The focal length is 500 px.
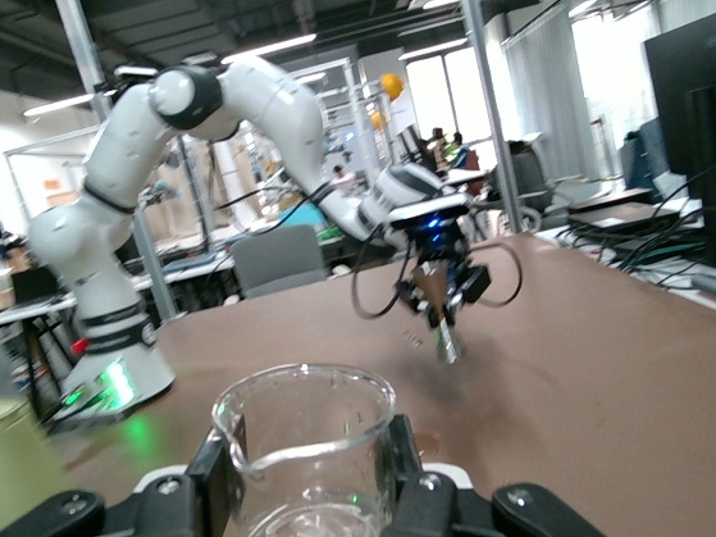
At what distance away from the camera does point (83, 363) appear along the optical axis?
2.993 ft

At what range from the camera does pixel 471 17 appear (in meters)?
1.439

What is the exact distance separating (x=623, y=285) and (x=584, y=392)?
400mm

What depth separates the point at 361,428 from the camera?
0.508 feet

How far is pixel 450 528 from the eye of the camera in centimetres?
9.8

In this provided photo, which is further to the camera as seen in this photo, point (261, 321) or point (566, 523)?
point (261, 321)

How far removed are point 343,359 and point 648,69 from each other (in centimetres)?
95.3

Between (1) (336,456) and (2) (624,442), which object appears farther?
(2) (624,442)

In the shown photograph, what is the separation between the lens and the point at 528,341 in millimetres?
809

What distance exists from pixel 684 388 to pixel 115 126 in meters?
0.937

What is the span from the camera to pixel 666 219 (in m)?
1.179

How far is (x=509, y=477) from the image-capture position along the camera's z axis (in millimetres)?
514

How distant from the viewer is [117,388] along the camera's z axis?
901mm

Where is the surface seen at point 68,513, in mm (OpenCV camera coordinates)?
(-61, 51, 102)

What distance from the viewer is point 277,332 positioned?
118.6cm

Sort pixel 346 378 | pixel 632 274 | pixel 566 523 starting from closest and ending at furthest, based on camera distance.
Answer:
pixel 566 523 < pixel 346 378 < pixel 632 274

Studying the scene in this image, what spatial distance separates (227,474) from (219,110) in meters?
0.819

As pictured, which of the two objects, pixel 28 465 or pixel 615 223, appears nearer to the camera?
pixel 28 465

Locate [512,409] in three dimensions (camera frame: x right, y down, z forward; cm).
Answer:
(19.5, 17.7, 63.2)

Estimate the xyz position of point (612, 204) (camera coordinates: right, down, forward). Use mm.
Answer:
(737, -186, 1441)

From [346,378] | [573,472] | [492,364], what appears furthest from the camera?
[492,364]

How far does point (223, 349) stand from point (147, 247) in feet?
1.997

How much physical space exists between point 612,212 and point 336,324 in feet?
2.686
